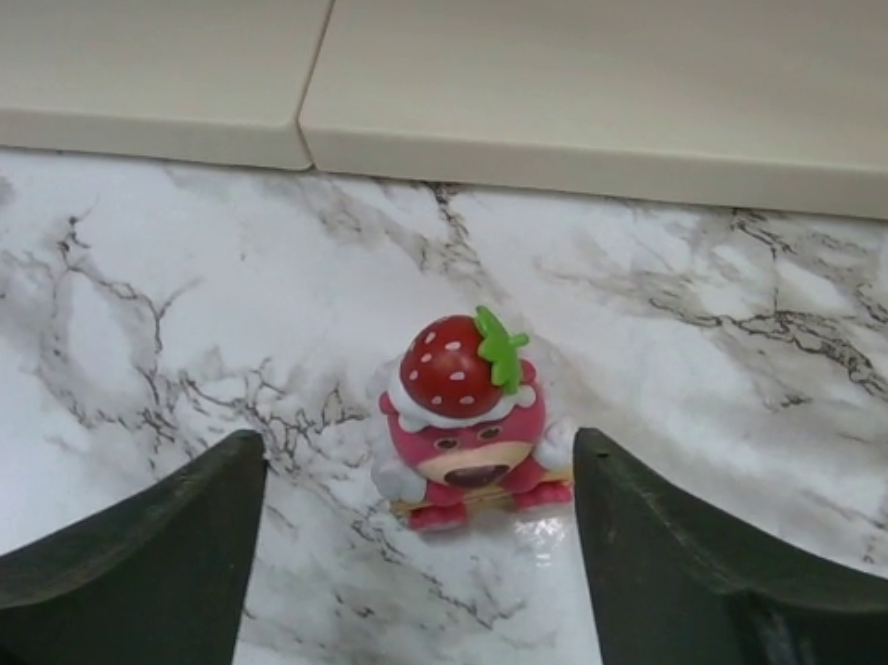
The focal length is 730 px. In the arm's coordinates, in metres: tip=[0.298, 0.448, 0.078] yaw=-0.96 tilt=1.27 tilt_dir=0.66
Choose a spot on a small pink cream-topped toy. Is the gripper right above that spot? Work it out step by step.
Small pink cream-topped toy: at (481, 441)
Going straight down, the gripper lands at: (426, 465)
Gap right in the picture: about 0.012 m
Gap up in the picture: about 0.004 m
Picture right, in the arm's axes = (cos(yaw), sin(yaw)) = (cos(-0.96), sin(-0.96)) = (0.574, -0.819)
Picture up, in the arm's axes = (-sin(yaw), cos(yaw)) = (0.819, 0.574)
Move = gap right * picture right + gap up * picture up = 0.012 * (0.574, -0.819) + 0.004 * (0.819, 0.574) = (0.010, -0.008) m
New position = tip + move = (0.298, 0.448) + (0.010, -0.008) = (0.308, 0.440) m
Length of the move = sqrt(0.010^2 + (-0.008)^2) = 0.013 m
Lined up (within 0.02 m)? 0.013 < 0.02, so yes
